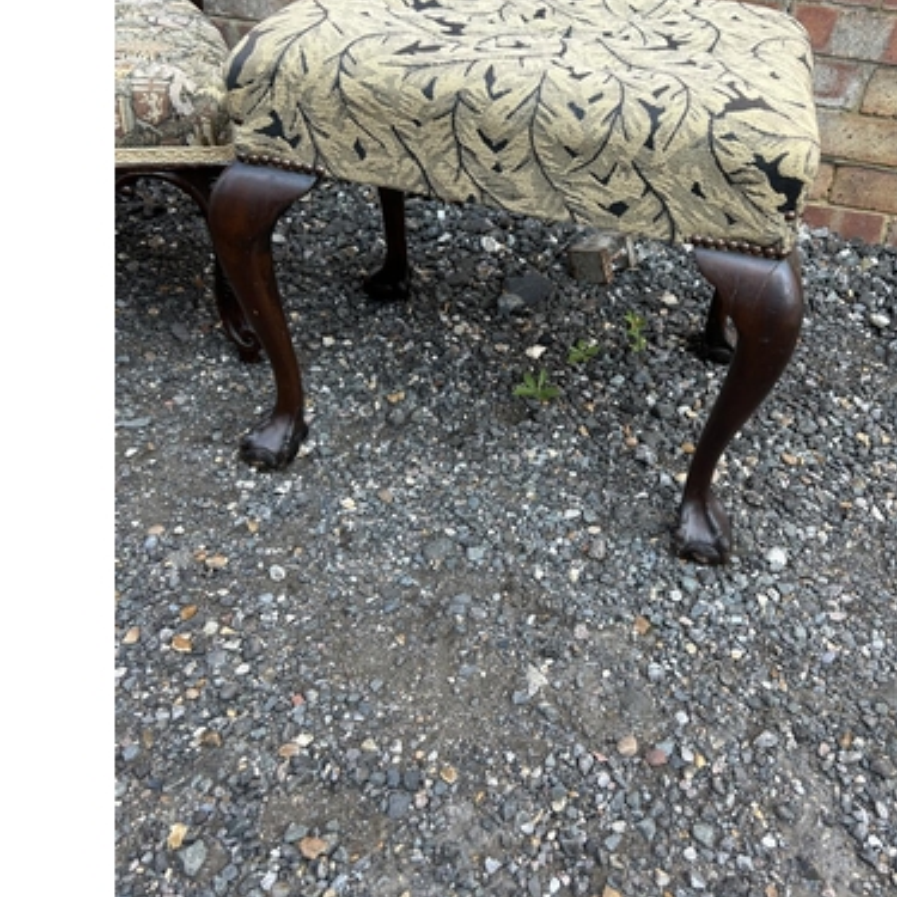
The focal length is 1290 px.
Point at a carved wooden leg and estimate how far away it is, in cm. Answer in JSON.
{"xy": [745, 383], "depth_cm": 120.6}
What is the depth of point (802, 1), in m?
1.72
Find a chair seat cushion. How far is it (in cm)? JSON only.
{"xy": [539, 96], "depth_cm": 114.4}
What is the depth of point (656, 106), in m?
1.13
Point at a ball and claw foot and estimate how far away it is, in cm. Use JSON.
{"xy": [704, 532], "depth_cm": 135.0}
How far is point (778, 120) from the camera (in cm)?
112.9
